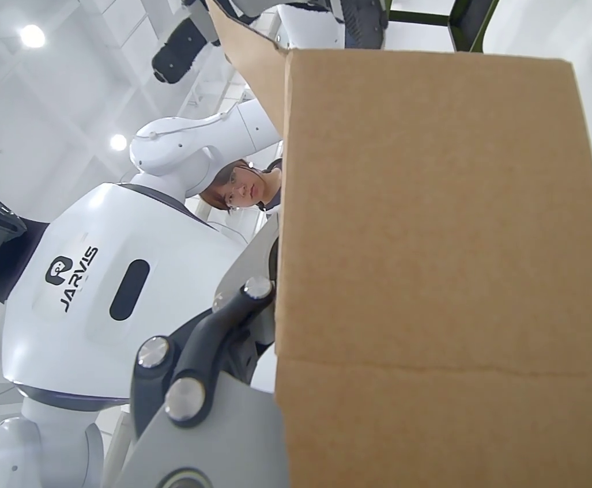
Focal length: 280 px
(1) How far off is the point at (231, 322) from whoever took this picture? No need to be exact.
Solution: 3 in.
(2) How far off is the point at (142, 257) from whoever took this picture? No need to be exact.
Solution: 13 in.
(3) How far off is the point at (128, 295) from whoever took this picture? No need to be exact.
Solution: 13 in.
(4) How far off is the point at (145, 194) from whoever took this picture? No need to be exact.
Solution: 15 in.
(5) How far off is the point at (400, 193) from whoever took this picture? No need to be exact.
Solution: 2 in.
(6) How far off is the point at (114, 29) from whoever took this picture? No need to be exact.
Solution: 135 in.
